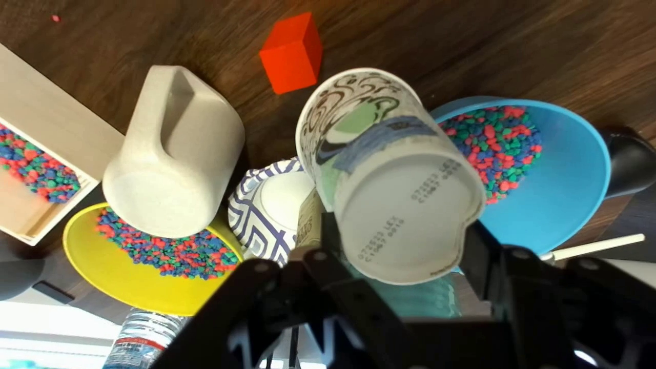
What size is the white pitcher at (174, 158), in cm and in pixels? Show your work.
Actual span ≈ 12.4 cm
Opposite edges: (143, 230), (207, 84)
Span in pixels = √((207 − 143)² + (230 − 84)²) = 159 px
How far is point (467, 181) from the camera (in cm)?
14.9
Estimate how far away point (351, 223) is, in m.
0.15
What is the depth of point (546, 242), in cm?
32.4
